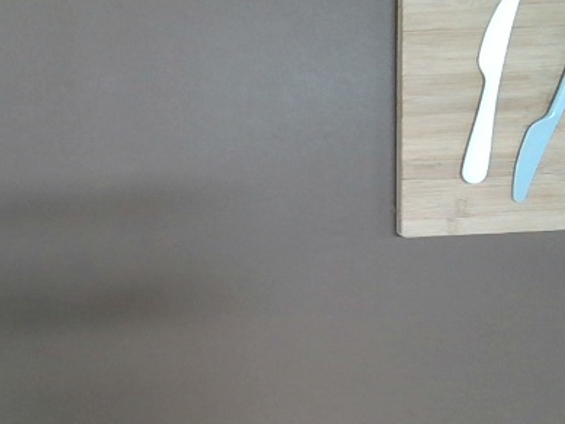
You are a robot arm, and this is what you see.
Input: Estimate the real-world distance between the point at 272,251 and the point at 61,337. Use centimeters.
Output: 22.5 centimeters
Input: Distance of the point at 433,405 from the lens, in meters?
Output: Somewhere near 0.584 meters.
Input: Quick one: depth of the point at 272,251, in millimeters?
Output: 542 millimeters.
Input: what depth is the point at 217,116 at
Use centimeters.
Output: It's roughly 51.8 centimeters from the lens.
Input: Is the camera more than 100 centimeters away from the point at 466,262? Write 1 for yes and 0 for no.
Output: 0
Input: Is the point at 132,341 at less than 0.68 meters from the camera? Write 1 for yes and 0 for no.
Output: 1
